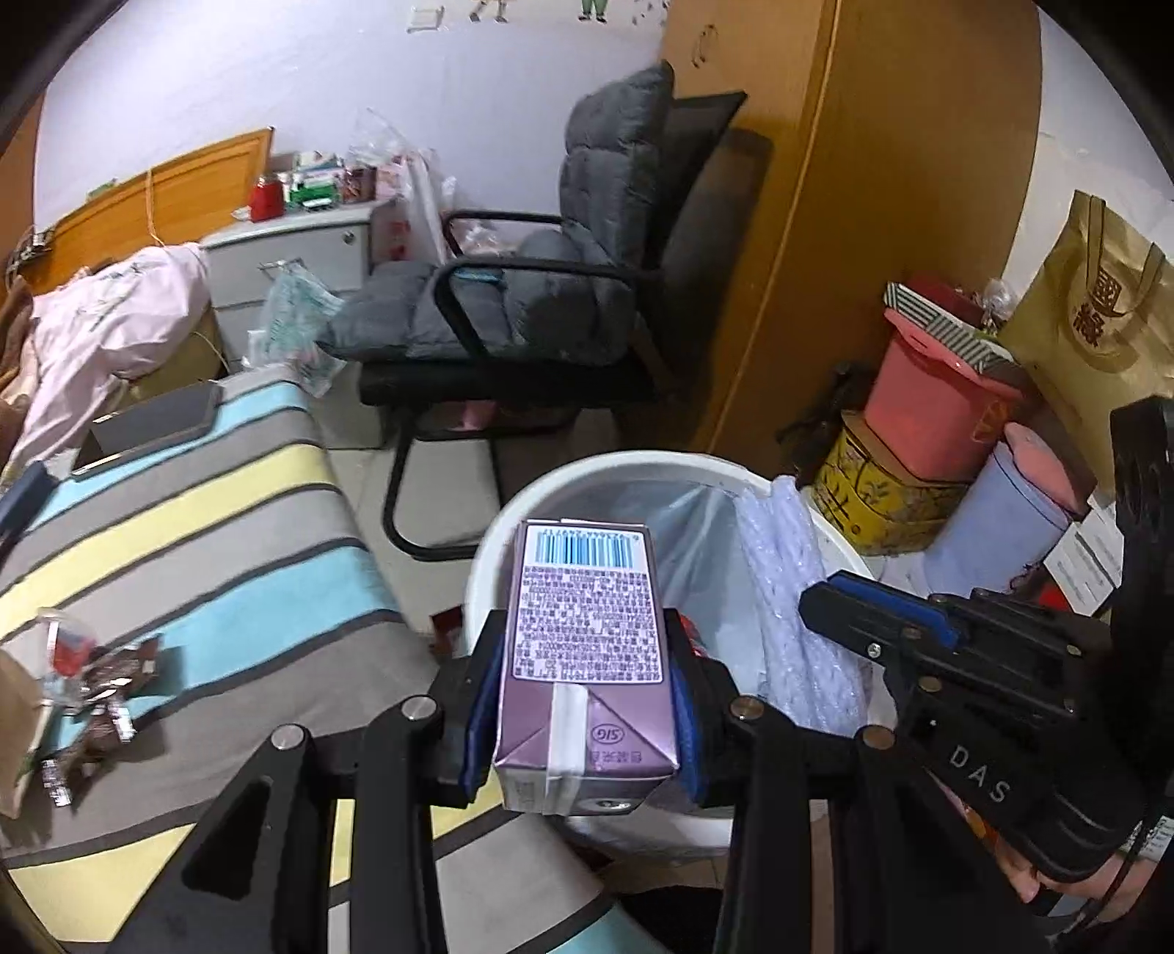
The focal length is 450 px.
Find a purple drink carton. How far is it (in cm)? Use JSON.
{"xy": [585, 723], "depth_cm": 8.0}
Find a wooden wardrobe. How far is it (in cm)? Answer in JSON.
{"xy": [817, 160], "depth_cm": 39.1}
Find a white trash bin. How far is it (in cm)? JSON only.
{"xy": [609, 485], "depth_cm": 29.0}
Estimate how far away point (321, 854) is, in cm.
4.8
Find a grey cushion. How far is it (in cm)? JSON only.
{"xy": [548, 306], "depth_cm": 52.6}
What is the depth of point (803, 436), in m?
0.714
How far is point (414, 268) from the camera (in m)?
0.711
